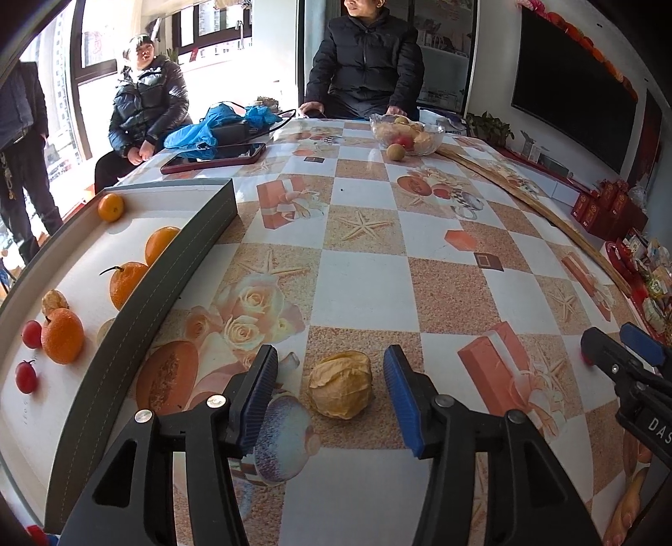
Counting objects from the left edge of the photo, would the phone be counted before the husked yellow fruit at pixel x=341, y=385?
yes
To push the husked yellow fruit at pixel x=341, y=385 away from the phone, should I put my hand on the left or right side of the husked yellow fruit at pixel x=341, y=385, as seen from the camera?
left
